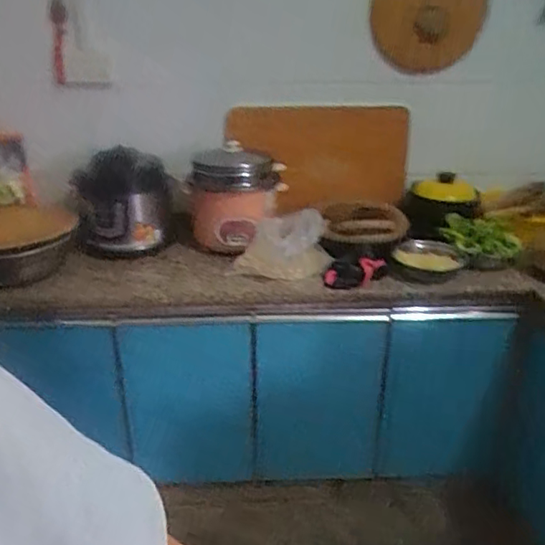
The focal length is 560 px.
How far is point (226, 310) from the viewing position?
1.442m

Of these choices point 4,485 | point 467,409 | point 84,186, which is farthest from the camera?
point 84,186

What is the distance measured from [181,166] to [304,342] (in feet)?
1.927

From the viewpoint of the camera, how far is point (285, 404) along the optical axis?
163.0cm

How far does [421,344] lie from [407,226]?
1.064 ft

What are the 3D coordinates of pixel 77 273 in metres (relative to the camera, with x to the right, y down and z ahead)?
(-0.519, 0.003, 1.491)

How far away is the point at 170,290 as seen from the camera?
4.842ft

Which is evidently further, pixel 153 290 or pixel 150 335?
pixel 150 335

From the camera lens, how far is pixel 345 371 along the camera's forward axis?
147.7 centimetres

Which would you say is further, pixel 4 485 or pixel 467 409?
pixel 467 409

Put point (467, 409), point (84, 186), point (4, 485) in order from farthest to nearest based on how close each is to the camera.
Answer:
point (84, 186) > point (467, 409) > point (4, 485)

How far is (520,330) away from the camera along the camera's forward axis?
1.418 metres

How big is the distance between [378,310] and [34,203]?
100.9 centimetres

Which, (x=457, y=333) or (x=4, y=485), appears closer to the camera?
(x=4, y=485)

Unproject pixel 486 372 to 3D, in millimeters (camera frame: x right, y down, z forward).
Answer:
(543, 254, 1420)

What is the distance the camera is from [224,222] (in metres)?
1.587

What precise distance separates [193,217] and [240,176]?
24.2 centimetres

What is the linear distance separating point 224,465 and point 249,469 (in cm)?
8.0

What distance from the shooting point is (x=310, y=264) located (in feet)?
4.848

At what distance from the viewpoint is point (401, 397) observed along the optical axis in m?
1.521

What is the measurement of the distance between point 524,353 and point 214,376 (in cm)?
86.0

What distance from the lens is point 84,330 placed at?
4.921 ft

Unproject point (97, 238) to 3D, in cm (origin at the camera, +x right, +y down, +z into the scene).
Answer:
(-46.4, -9.0, 148.5)
